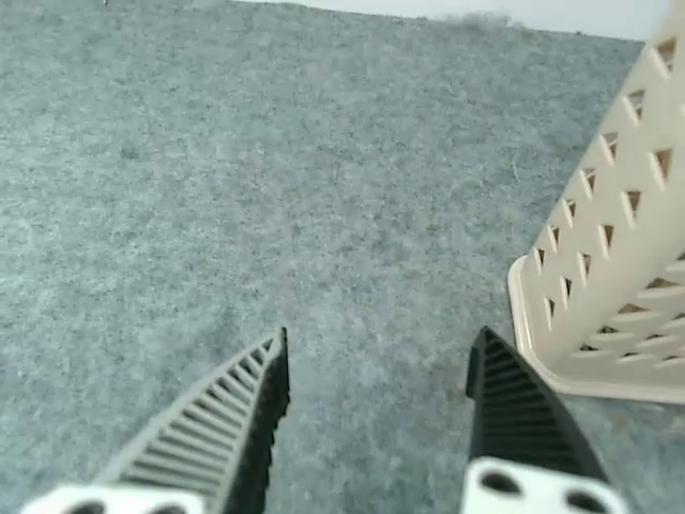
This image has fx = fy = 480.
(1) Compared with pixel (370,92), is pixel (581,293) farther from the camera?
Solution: No.
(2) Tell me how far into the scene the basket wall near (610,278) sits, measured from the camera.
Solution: 155 mm.
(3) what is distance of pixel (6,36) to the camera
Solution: 356 mm.
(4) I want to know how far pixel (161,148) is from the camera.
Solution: 289 mm.
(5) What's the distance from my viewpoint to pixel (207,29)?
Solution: 372 mm.
